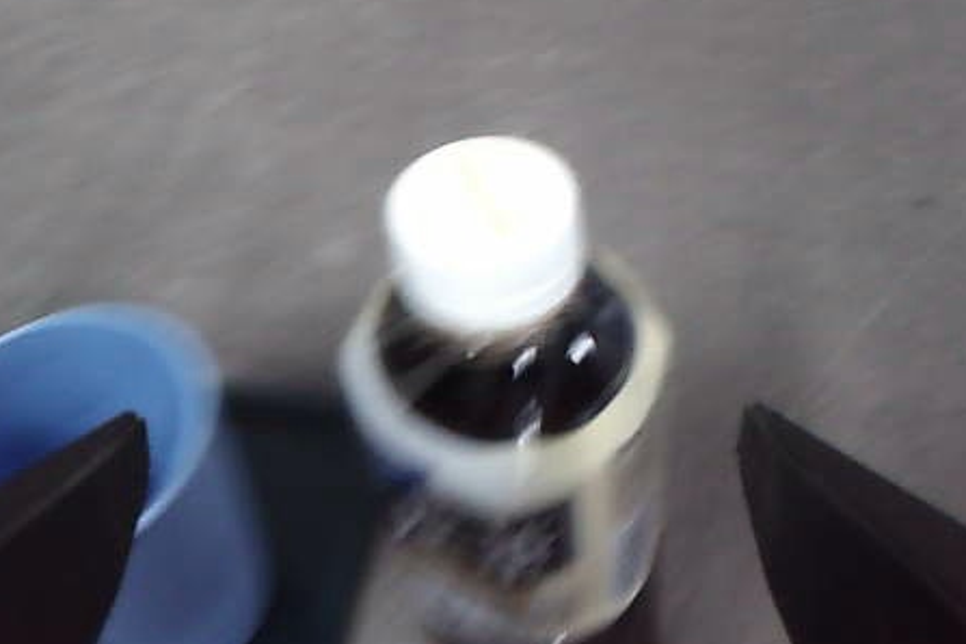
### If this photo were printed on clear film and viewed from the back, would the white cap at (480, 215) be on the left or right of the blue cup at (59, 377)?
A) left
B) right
A)

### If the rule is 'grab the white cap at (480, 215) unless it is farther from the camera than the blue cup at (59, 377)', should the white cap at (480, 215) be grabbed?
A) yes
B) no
A)

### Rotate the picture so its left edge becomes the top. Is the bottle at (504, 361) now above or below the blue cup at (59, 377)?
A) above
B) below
B)

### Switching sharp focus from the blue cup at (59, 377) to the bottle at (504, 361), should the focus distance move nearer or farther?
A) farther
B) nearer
B)

